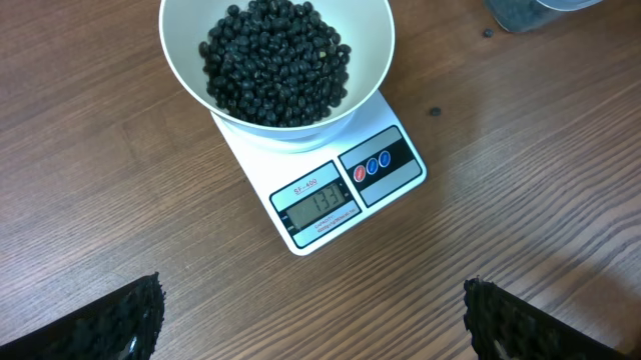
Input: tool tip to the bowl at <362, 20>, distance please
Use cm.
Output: 24.9 cm.
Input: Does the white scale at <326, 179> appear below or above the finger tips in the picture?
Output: Above.
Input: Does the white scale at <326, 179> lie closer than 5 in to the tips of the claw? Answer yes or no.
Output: No.
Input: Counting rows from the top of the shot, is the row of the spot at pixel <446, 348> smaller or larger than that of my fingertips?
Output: Larger.
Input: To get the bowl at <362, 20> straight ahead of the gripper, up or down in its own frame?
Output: Up.
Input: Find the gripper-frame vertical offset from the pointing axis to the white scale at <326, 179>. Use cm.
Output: 5.7 cm down.
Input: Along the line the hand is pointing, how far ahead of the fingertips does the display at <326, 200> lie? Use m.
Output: 0.187 m.
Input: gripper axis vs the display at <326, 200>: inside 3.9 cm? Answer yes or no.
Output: No.
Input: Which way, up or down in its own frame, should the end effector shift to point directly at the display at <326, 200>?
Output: Down.
